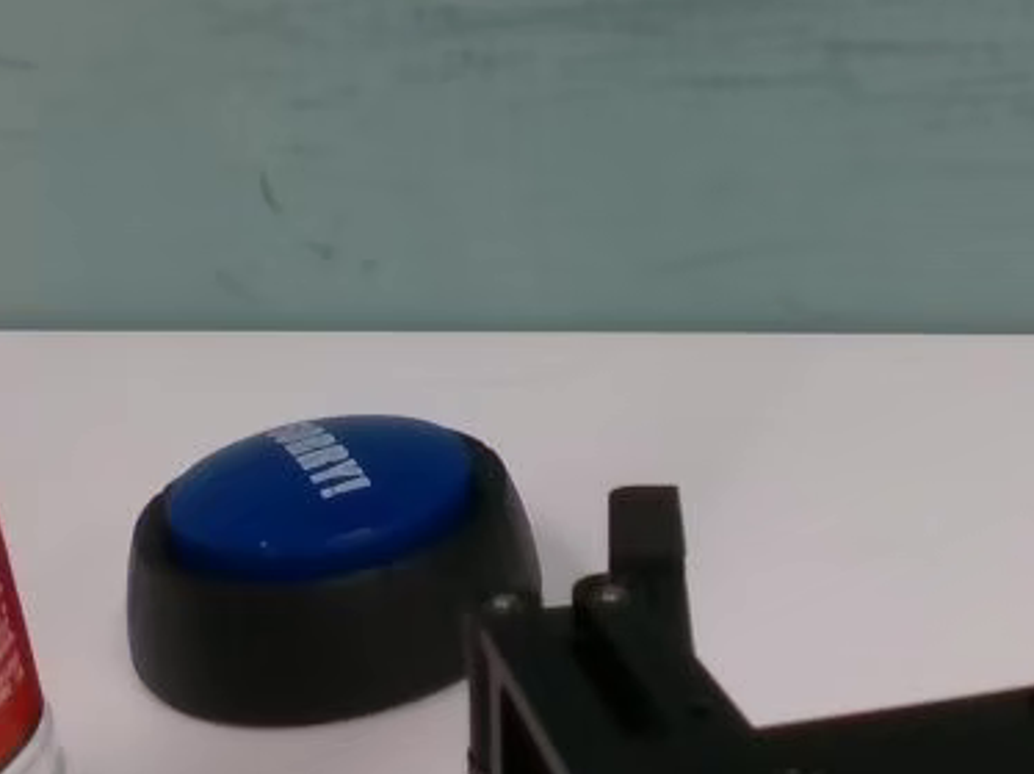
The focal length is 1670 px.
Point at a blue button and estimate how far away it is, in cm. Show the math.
Pixel: (327, 496)
Endpoints: (170, 498), (468, 498)
Span in the image = 468 − 170 = 298 px
Real span ≈ 6.3 cm
Depth = focal length × real span ÷ span in the image = 1670 × 6.3 ÷ 298 = 35.3 cm
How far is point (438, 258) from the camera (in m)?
0.532
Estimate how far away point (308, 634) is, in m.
0.322
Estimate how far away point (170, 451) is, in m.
0.466
